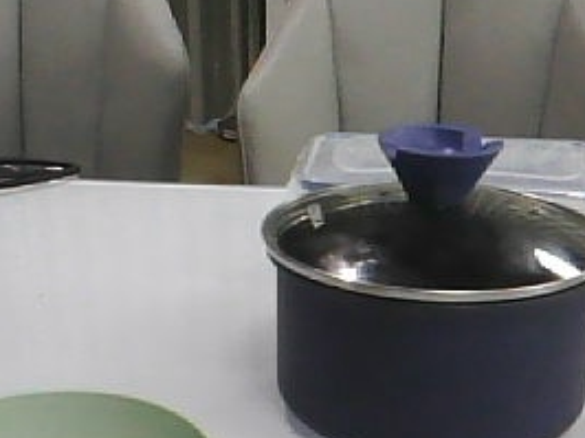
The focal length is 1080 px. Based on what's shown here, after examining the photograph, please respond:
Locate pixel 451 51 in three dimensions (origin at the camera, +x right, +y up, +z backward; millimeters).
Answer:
(203, 211, -1401)

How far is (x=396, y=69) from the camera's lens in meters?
1.393

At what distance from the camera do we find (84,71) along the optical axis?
1.597m

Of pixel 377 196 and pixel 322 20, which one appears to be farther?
pixel 322 20

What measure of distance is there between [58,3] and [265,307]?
3.363ft

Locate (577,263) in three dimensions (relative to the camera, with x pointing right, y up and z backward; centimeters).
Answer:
(13.5, -2.1, -51.2)

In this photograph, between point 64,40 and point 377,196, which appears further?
point 64,40

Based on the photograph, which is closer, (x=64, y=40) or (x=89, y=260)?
(x=89, y=260)

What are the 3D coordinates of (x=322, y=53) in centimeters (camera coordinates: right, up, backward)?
(3.7, 20.2, -135.8)

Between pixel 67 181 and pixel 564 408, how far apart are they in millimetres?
560

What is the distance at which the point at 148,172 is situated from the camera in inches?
61.36

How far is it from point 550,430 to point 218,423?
0.537 feet

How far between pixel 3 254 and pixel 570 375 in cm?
43.2

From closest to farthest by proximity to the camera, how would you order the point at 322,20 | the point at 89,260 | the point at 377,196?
1. the point at 377,196
2. the point at 89,260
3. the point at 322,20

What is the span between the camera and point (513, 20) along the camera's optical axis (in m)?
1.372

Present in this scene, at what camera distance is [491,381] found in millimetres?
483

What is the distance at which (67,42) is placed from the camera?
159.8cm

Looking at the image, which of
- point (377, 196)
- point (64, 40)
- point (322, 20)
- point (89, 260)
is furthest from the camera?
point (64, 40)

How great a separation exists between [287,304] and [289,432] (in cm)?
6.5

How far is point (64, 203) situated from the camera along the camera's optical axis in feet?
2.914

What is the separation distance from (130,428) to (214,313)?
0.232 m

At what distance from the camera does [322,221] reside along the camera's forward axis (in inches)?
21.73

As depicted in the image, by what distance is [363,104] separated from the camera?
4.530 ft
